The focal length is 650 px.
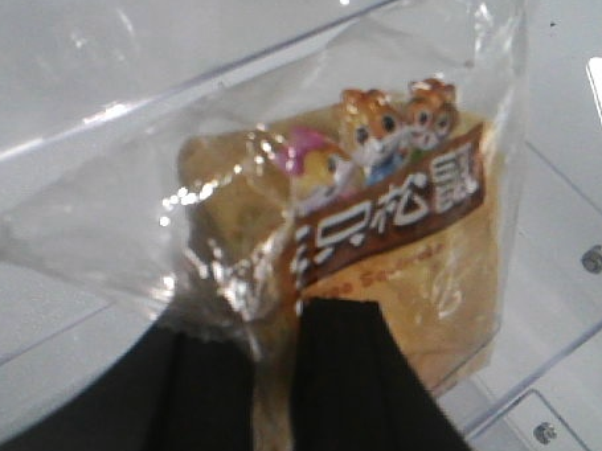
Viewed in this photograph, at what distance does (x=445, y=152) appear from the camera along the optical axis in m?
0.126

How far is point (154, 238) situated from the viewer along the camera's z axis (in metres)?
0.109

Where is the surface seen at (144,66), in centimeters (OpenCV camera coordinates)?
(-9.4, -9.6, 38.4)

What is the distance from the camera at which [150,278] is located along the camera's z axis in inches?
4.19

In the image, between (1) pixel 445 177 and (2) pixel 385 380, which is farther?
(1) pixel 445 177

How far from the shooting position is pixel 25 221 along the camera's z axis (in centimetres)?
29.3

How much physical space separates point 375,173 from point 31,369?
0.224 meters

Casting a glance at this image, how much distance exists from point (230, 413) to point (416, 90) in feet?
0.232

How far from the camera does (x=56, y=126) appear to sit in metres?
0.354

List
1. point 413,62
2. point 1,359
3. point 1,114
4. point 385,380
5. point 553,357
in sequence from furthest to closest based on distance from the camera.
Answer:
1. point 1,114
2. point 553,357
3. point 1,359
4. point 413,62
5. point 385,380

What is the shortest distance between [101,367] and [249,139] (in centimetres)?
20.8

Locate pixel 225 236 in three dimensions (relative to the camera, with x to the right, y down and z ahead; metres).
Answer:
(-0.012, 0.002, 0.105)

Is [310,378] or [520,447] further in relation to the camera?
[520,447]

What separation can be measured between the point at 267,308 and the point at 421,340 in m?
0.046

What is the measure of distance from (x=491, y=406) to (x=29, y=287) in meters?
0.219

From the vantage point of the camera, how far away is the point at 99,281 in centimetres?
18.0

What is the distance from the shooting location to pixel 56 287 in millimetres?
303

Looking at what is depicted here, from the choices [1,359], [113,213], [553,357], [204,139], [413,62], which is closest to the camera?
[204,139]

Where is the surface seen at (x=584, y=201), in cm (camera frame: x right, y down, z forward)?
(16.0, -1.4, 37.6)

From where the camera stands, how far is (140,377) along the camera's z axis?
87 mm

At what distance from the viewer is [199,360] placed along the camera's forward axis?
0.314ft

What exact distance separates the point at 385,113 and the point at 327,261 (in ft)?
0.094
